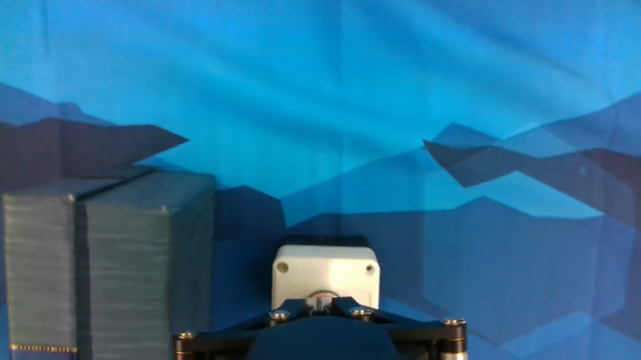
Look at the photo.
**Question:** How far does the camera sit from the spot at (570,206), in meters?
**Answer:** roughly 0.358 meters

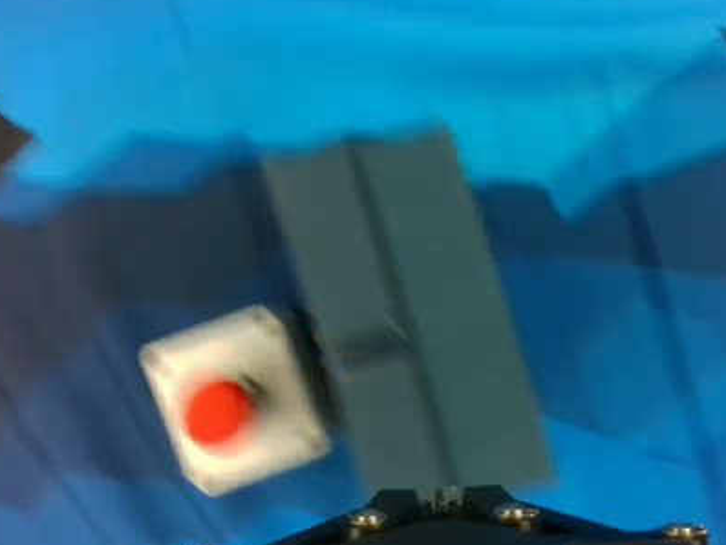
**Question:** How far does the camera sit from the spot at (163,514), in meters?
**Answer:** roughly 0.492 meters

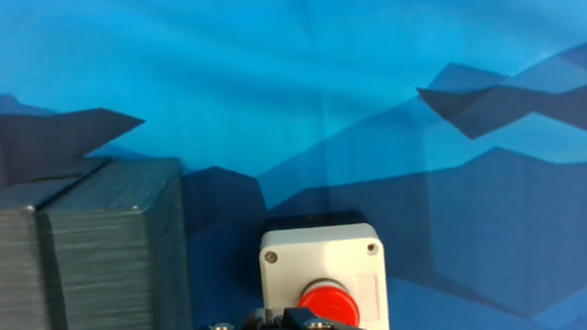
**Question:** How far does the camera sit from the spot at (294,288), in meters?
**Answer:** roughly 0.304 meters

